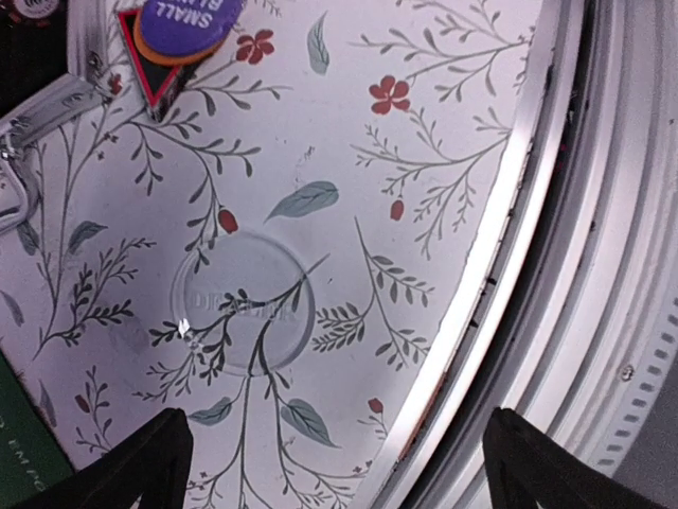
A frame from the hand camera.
gripper approach distance the case near <48, 85> ... 2.4 inches
the case near <48, 85> L-R distance from jaws ... 4.7 inches left
the case near <48, 85> offset above or below gripper aim (wrist camera) ... 4.1 inches up
